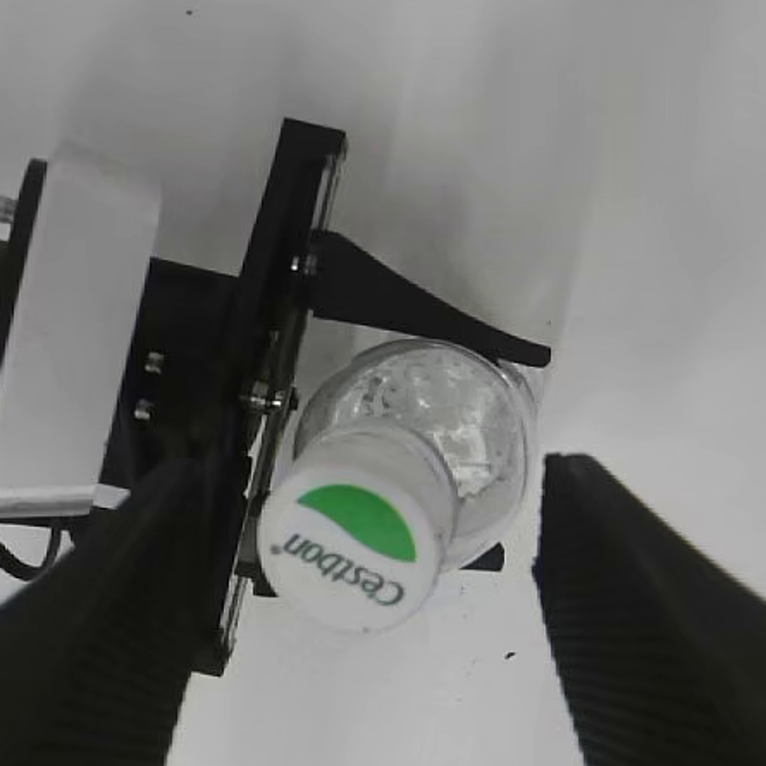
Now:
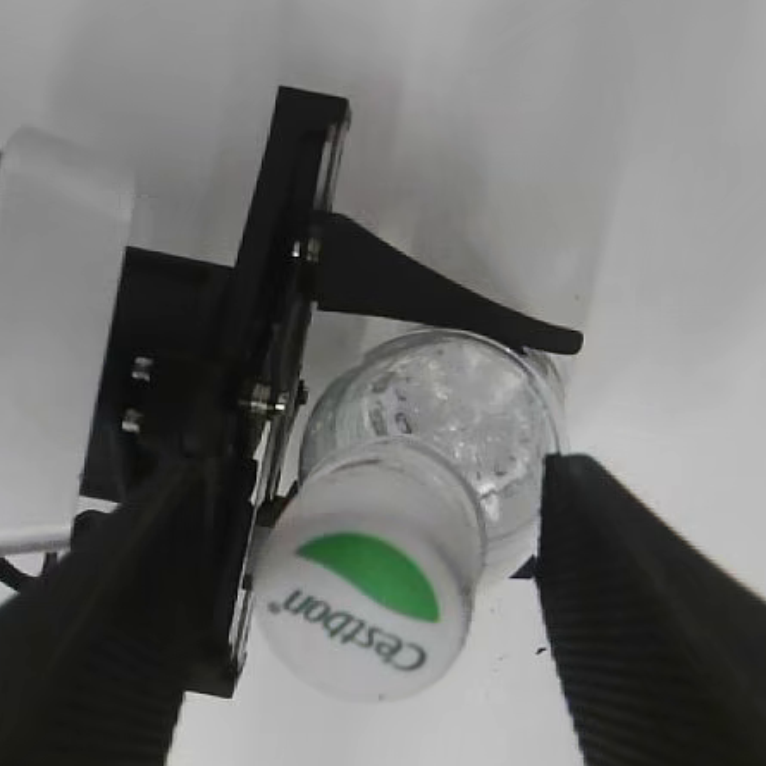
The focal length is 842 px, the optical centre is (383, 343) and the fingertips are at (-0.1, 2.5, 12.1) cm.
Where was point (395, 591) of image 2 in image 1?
[379, 535]
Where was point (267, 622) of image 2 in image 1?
[269, 562]
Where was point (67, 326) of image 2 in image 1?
[101, 313]
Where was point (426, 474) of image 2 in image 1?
[408, 444]
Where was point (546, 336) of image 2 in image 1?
[519, 349]
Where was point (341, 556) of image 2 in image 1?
[335, 505]
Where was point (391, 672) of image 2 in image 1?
[374, 606]
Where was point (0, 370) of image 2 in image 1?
[42, 348]
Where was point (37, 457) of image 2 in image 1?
[68, 426]
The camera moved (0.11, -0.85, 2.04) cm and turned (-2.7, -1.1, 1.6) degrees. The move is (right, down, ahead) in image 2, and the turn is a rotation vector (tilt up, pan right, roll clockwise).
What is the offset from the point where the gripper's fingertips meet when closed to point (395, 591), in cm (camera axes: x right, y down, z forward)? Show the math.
In image 1: (379, 535)
Lens distortion: small
Corrected for the turn = (379, 535) rotated by (2.7, 1.1, -1.6) degrees = (400, 494)
Shift in y = 494 - 591 = -97 px
Pixels from centre = 494 - 343 = 151 px
Depth = (focal length × move down - pixels from centre × move ahead) / shift = (842 × (-0.85) - 151 × 2.04) / (-97) = (-715.7 - 308.04) / (-97) = -1023.74 / (-97) = 10.6 cm
Right of the camera = (x - centre x) × depth / focal length = (395 - 383) × 10.6 / 842 = 0.2 cm
Down from the camera = (y - centre y) × depth / focal length = (591 - 343) × 10.6 / 842 = 3.1 cm
From the fingertips = (right, down, depth) - fingertips = (0.2, 3.1, 10.6) - (-0.1, 2.5, 12.1) = (0.3, 0.6, -1.5) cm
Between the fingers? yes
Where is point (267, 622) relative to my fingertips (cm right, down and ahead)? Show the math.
In image 1: (269, 562)
Lens distortion: small
Corrected for the turn = (269, 562) rotated by (2.7, 1.1, -1.6) degrees = (292, 522)
Shift in y = 522 - 622 = -100 px
Pixels from centre = 522 - 343 = 179 px
Depth = (focal length × move down - pixels from centre × move ahead) / shift = (842 × (-0.85) - 179 × 2.04) / (-100) = (-715.7 - 365.16) / (-100) = -1080.86 / (-100) = 10.8 cm
Right of the camera = (x - centre x) × depth / focal length = (267 - 383) × 10.8 / 842 = -1.5 cm
Down from the camera = (y - centre y) × depth / focal length = (622 - 343) × 10.8 / 842 = 3.6 cm
From the fingertips = (right, down, depth) - fingertips = (-1.5, 3.6, 10.8) - (-0.1, 2.5, 12.1) = (-1.4, 1.1, -1.3) cm
Between the fingers? yes
